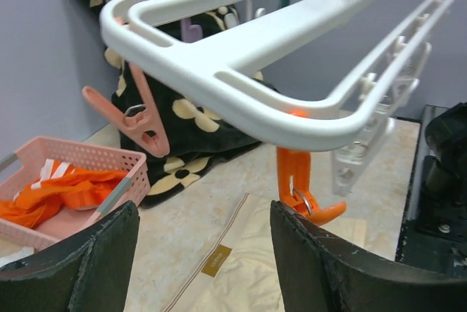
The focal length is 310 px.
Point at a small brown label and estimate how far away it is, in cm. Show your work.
Location: (222, 252)
Opposite edges: (207, 274), (225, 246)
Span in the image = √((225 - 207)² + (274 - 246)²) = 33 px
Actual span ≈ 5.2 cm
Depth = focal length · actual span / span in the image = 310 · 5.2 / 33 = 48.8 cm
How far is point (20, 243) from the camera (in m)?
0.505
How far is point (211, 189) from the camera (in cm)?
58.5
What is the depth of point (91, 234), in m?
0.101
